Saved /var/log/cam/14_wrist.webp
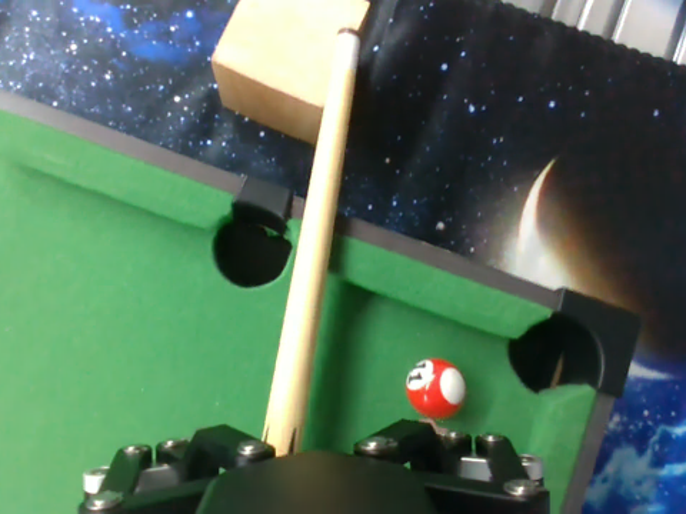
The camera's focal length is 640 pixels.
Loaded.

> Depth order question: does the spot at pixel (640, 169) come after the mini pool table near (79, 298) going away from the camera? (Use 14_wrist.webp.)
yes
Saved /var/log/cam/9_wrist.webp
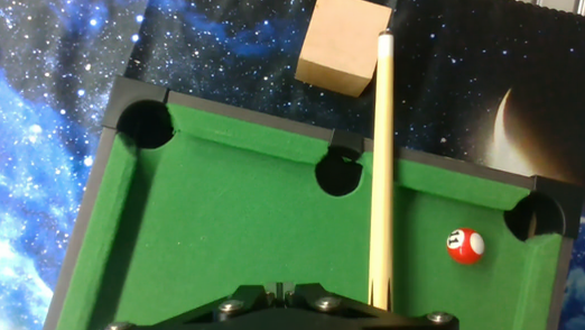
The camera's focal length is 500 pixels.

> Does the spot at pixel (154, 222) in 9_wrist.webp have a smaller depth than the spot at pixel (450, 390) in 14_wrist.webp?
no
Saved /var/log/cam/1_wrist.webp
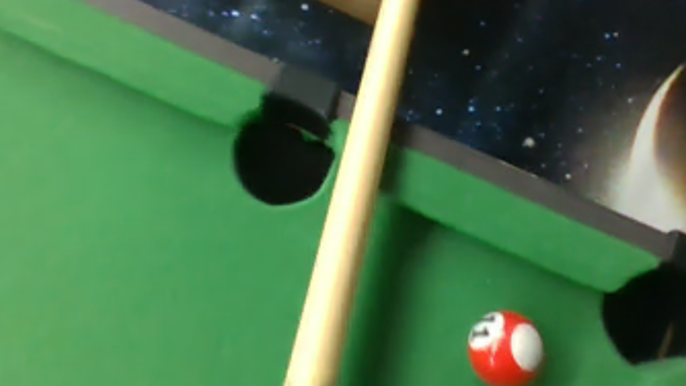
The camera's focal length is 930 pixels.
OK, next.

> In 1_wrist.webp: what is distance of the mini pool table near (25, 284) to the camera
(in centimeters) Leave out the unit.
32.3
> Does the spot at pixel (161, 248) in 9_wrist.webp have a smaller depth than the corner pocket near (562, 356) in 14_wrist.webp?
no
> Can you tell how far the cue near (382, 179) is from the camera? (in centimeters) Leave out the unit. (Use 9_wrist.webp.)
34.9
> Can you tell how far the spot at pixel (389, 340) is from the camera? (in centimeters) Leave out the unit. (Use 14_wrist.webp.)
29.4
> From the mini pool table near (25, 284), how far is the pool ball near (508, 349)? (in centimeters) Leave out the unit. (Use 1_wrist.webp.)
16.4
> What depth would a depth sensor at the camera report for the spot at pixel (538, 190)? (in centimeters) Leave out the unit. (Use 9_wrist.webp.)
36.4
